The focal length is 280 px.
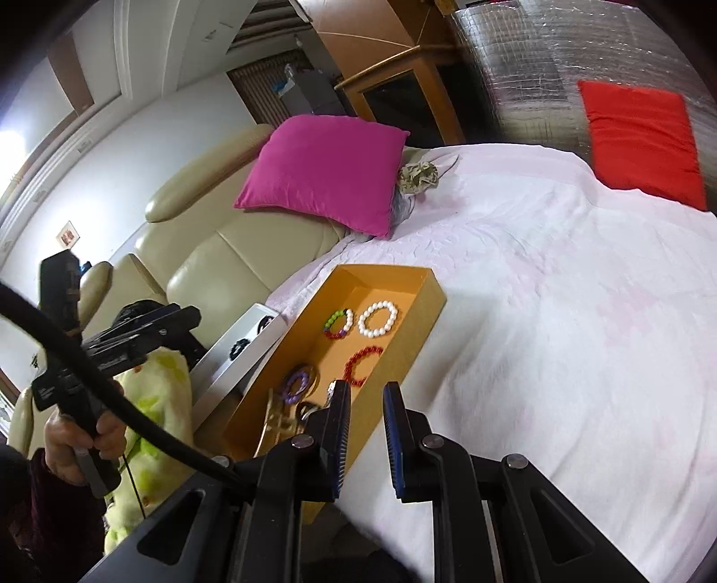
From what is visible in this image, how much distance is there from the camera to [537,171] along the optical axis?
0.468 meters

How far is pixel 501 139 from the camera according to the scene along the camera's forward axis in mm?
818

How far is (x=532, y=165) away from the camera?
48.3cm

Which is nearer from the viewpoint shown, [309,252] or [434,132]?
[309,252]

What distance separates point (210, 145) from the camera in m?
3.067

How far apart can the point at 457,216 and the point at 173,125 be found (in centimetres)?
440.7

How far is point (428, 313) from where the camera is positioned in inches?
13.89

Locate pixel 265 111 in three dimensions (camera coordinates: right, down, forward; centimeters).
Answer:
(-156.0, -328.4, 331.4)

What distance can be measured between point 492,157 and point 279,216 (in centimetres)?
57.5

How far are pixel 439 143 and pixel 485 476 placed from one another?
1.062 metres

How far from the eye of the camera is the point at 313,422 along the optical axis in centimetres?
9.6

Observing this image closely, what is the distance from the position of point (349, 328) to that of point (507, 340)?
242 millimetres

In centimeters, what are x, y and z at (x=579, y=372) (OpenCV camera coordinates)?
(24.0, 6.2, 23.2)

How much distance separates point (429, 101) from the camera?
0.710 meters

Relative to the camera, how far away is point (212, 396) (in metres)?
0.473

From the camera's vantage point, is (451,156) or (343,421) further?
(451,156)

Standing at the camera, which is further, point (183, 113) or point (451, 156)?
point (183, 113)
